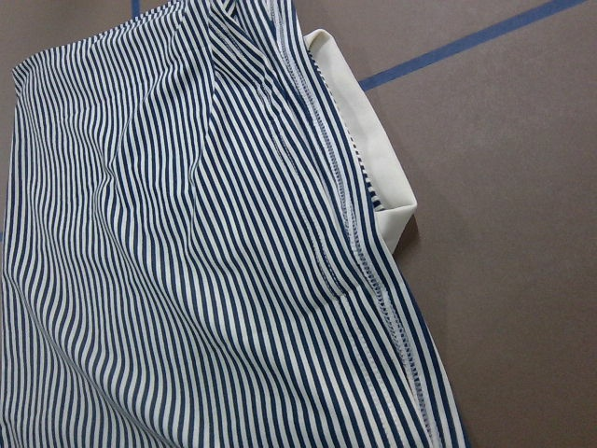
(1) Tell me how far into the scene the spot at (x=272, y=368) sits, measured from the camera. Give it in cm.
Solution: 25.7
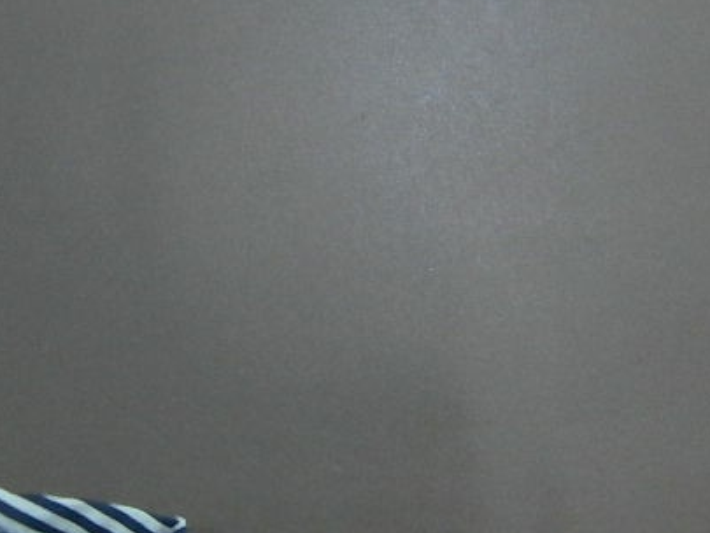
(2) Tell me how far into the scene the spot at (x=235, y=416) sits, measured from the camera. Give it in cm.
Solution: 24.4
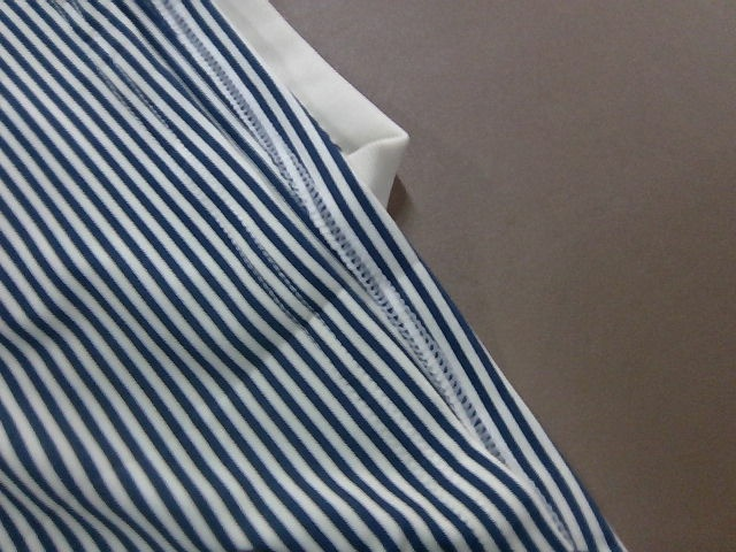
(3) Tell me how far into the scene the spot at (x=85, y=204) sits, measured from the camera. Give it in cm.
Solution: 18.2
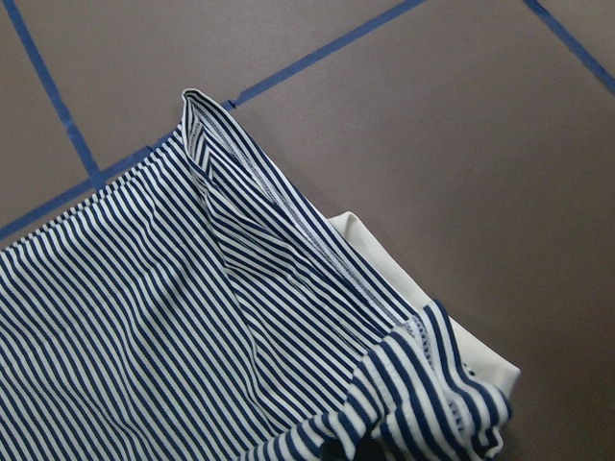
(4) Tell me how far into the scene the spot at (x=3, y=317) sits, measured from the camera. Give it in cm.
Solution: 32.5
